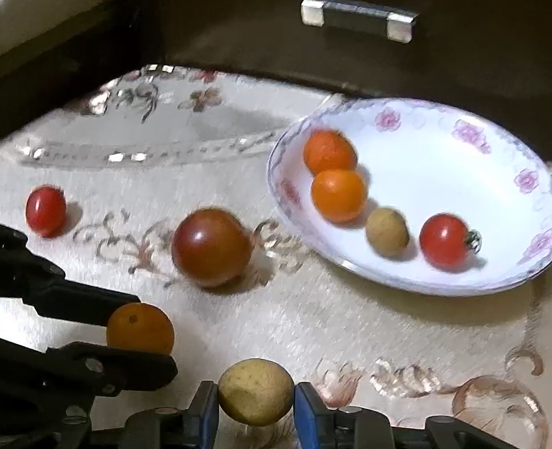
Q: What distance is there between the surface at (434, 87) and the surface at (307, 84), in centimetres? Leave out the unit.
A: 11.8
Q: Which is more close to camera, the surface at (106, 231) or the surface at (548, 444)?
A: surface at (548, 444)
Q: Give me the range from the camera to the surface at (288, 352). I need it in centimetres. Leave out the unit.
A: 19.4
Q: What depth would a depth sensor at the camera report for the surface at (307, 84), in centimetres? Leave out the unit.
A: 37.7
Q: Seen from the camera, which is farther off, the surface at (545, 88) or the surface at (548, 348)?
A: surface at (545, 88)
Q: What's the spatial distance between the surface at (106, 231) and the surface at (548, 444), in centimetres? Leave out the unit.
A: 28.3
